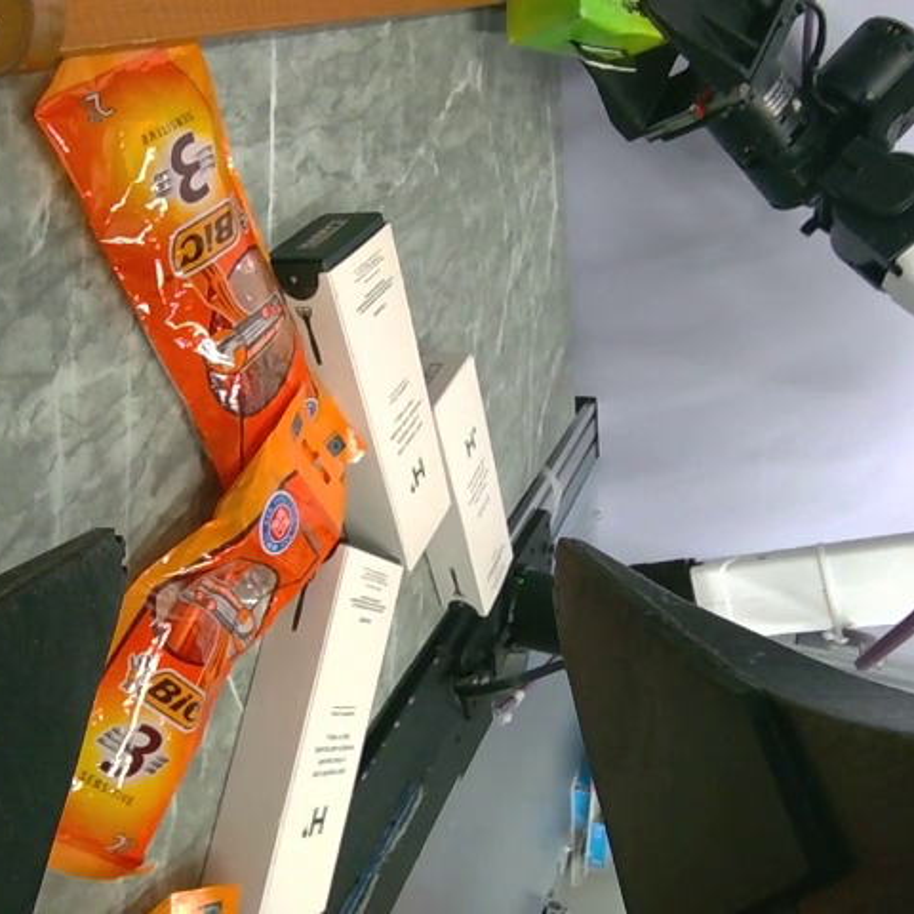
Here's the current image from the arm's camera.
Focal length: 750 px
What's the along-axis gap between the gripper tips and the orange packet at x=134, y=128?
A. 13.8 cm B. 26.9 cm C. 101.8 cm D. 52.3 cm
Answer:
A
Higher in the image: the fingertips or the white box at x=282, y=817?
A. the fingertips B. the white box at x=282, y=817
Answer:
A
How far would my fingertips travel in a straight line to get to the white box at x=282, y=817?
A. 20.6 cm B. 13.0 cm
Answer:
A
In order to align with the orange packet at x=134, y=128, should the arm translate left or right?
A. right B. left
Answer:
B
